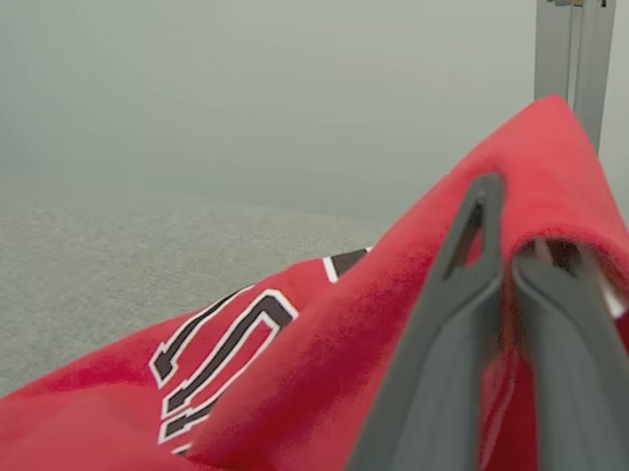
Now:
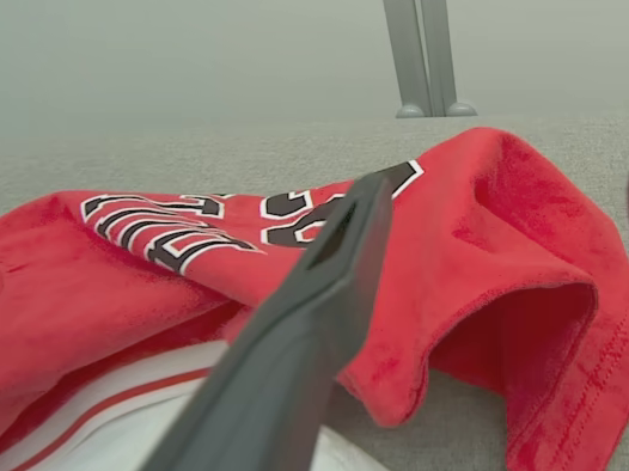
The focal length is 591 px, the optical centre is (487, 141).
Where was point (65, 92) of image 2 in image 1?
[184, 114]
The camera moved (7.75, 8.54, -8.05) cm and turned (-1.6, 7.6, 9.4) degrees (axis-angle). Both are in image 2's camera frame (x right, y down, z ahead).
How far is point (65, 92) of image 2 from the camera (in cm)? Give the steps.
Match in image 1: (184, 114)
Lens distortion: too large to triangulate
Estimated depth ≈ 80.4 cm
